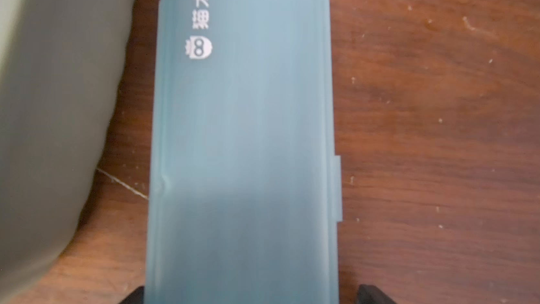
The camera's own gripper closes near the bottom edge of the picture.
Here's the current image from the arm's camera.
**Question:** How far does the TCP still need to travel forward to reach the level of the blue case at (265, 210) (centimeters)? Roughly is fine.
**Answer:** approximately 1 cm

**Question:** In the wrist camera image, does the gripper need to move up or down to point straight at the blue case?
**Answer:** up

